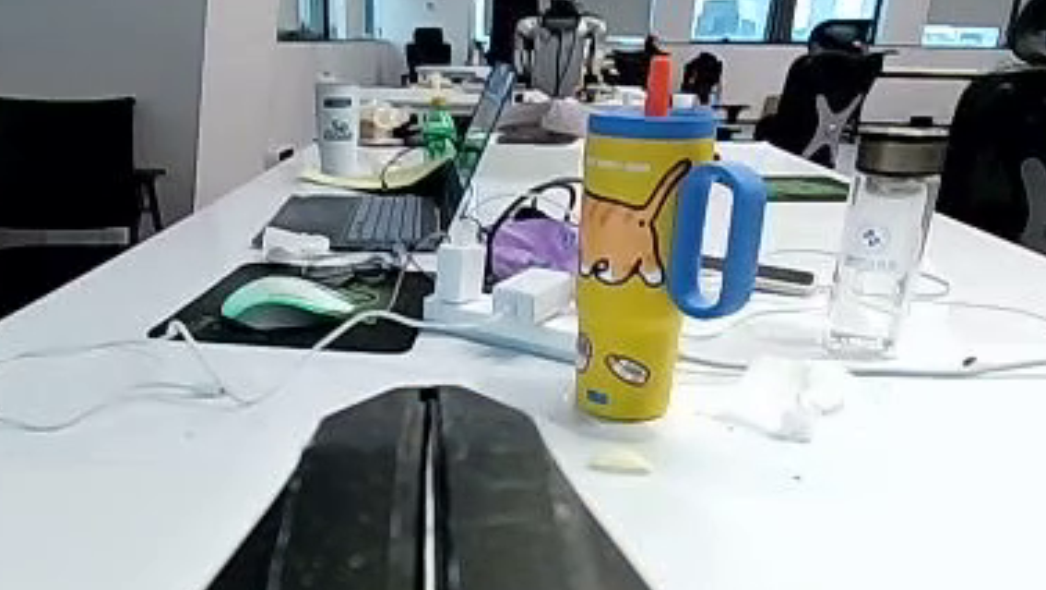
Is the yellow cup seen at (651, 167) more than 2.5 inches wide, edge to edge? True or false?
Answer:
true
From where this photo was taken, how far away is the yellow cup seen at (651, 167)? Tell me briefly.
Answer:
The yellow cup seen at (651, 167) sits 53.1 centimetres from the camera.
